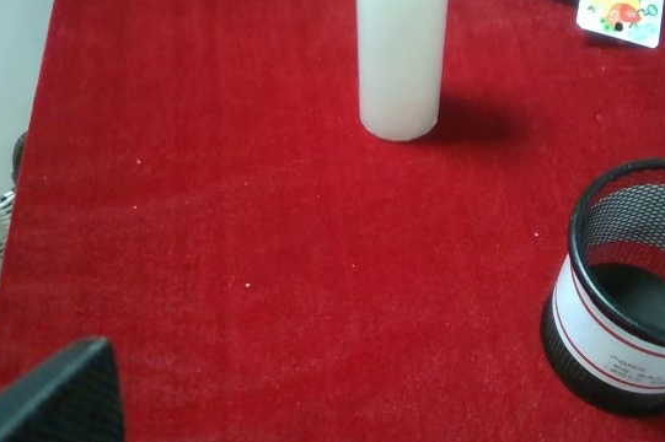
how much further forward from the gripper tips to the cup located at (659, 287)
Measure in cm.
About 23.9 cm.
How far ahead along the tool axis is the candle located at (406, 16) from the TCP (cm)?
I'd say 27.6 cm.
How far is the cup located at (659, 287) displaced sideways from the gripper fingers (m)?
Roughly 0.139 m right.
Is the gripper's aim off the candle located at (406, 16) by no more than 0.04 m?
yes
